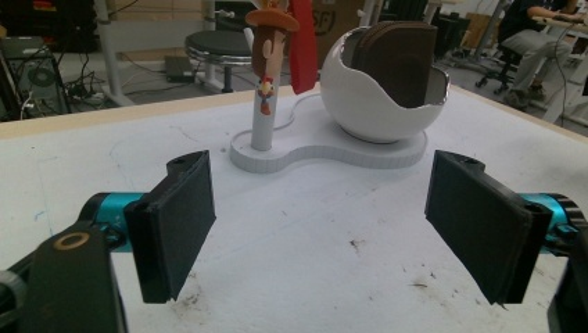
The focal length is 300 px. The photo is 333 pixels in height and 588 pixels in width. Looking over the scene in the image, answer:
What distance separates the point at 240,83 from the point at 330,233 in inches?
76.27

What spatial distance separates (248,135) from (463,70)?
14.359 feet

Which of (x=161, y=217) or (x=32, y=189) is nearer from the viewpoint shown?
(x=161, y=217)

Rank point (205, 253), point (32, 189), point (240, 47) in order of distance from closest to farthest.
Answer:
point (205, 253)
point (32, 189)
point (240, 47)

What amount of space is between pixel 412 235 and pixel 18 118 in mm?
1433

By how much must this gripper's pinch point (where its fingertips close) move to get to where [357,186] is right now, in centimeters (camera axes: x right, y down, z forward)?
(5.0, 1.3, 17.0)

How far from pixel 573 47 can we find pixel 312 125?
3691mm

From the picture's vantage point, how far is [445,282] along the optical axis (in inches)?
8.05

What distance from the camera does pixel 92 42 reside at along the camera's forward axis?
2.16 metres

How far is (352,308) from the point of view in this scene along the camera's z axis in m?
0.18

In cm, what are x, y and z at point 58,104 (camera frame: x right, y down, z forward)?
(-102.8, -26.7, 130.7)

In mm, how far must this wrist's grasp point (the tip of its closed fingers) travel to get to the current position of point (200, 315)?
106

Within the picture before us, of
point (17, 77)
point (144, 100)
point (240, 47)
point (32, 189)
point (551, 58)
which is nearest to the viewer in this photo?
point (32, 189)

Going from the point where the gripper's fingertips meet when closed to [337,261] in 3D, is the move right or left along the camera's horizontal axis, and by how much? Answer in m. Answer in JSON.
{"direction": "right", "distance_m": 0.020}

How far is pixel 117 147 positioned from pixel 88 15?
2.40 metres

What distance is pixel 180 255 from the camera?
0.08 m

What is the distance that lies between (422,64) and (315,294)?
0.25 meters

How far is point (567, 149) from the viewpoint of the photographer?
1.506 ft

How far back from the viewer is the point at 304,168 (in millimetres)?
294

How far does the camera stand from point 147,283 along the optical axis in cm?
7.2

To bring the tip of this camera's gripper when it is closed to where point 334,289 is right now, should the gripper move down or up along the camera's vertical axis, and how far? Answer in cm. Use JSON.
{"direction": "down", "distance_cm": 7.0}

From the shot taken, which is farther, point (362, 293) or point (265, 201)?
point (265, 201)

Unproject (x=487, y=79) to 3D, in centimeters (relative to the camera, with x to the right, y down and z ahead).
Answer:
(232.5, -102.5, 355.7)

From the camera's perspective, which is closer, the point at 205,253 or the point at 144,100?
the point at 205,253

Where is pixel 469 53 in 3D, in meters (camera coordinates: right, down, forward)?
(2.509, -1.593, 4.231)

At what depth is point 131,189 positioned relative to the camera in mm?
232

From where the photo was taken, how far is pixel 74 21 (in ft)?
6.73
